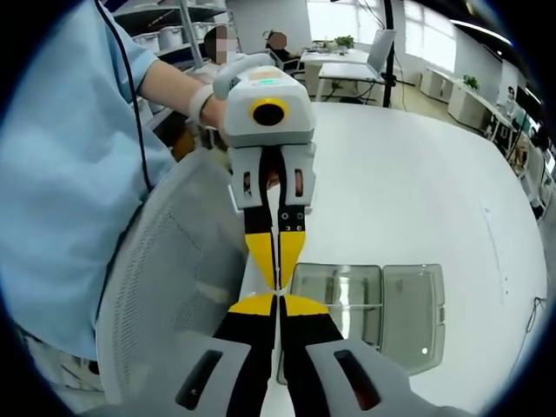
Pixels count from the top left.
Q1. distance camera the surface at <198, 330>
Reply in plain English.
A1. Roughly 24.0 centimetres from the viewpoint.

Q2. checking depth order, the surface at <249, 228> or the surface at <164, 79> nearer the camera? Reply in plain English.
A2. That would be the surface at <249, 228>.

Q3. Can you measure the surface at <200, 171> to the surface at <198, 330>? Reply in plain English.
A3. Around 25.9 centimetres, point to point.

